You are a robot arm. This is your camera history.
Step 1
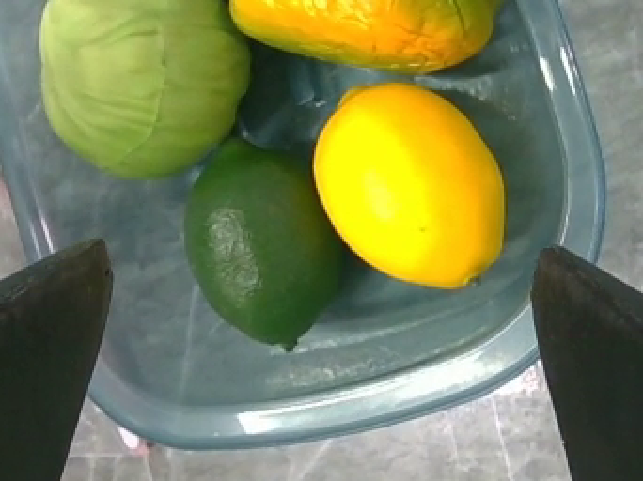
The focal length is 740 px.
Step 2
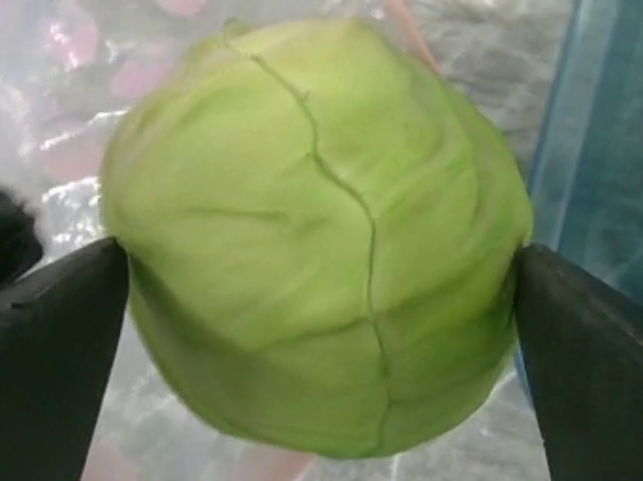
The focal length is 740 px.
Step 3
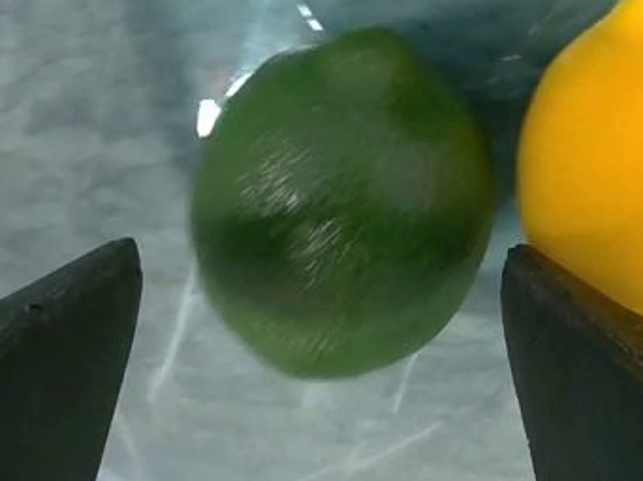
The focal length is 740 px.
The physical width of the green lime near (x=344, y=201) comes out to 6.7 centimeters.
